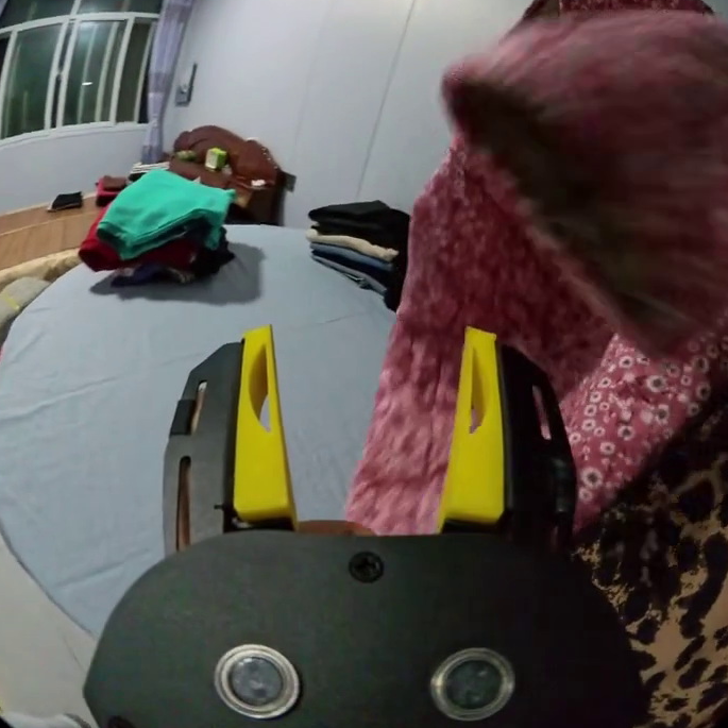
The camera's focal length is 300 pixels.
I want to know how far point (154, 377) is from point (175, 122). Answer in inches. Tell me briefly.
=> Straight line: 165.4 inches.
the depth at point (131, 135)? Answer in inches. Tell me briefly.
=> Maybe 97.0 inches.
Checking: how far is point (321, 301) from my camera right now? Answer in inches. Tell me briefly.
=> About 35.2 inches.
